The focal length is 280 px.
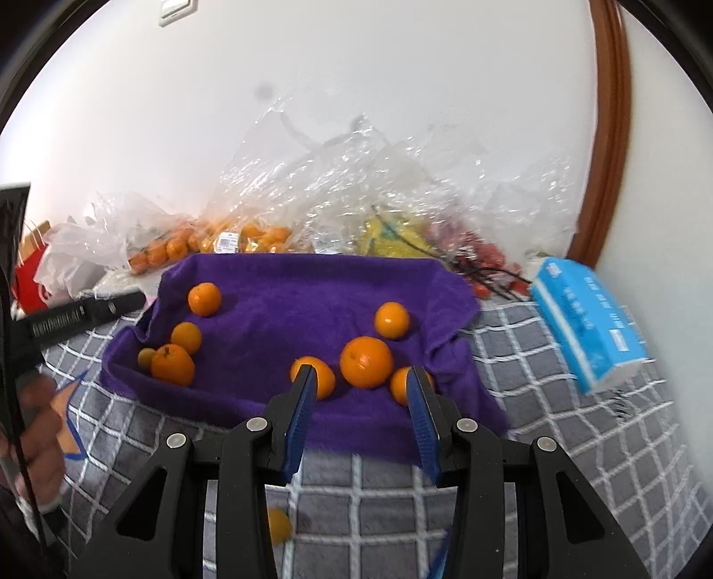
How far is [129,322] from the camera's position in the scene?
27.1 centimetres

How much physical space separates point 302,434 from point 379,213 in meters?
0.307

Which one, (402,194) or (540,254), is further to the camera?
(540,254)

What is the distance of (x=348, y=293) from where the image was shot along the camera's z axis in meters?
0.316

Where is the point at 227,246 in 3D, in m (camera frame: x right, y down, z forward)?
(-0.201, -0.085, 0.372)

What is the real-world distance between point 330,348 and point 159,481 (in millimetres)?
207

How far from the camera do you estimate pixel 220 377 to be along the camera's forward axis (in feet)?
0.725

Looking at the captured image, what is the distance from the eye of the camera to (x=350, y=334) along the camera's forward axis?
26.6 centimetres

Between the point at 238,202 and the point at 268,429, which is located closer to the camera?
the point at 268,429

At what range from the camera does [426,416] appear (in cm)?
8.4

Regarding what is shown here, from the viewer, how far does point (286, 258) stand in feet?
1.067

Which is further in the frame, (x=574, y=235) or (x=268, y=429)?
(x=574, y=235)

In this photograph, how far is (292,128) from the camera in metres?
0.289

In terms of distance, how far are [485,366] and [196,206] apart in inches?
21.13

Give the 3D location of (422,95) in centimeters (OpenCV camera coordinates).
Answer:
(9.3, -31.6, 32.2)

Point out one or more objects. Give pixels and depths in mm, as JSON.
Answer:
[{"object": "large orange", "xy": [367, 362], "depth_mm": 205}, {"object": "checked blanket", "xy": [556, 427], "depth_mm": 170}]

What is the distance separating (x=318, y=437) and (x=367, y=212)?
0.895 feet

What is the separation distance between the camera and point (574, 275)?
24.0cm
